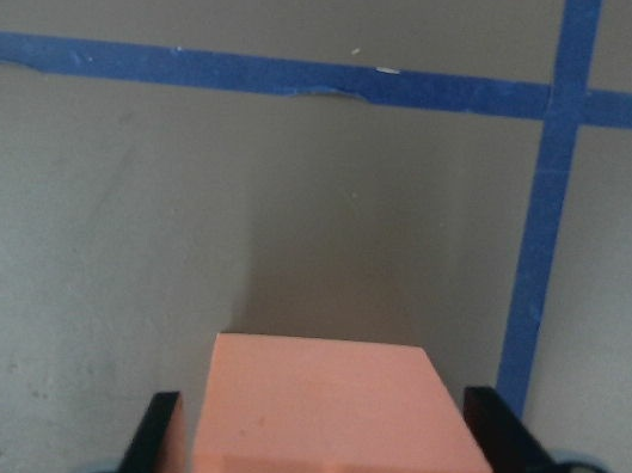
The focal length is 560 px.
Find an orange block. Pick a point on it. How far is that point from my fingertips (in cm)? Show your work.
Where the fingertips would meet: at (321, 410), depth ≈ 16.0 cm
Orange block: at (307, 417), depth ≈ 12.0 cm
Ahead = object depth - fingertip depth = 12.0 - 16.0 = -4.0 cm
Right of the fingertips ≈ -0.6 cm
Down from the fingertips ≈ -1.3 cm
Total distance = √(ahead² + right² + down²) = √((-4.0)² + (-0.6)² + (-1.3)²) = 4.2 cm
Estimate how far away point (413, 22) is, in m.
0.150
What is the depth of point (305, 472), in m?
0.106
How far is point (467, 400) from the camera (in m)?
0.147
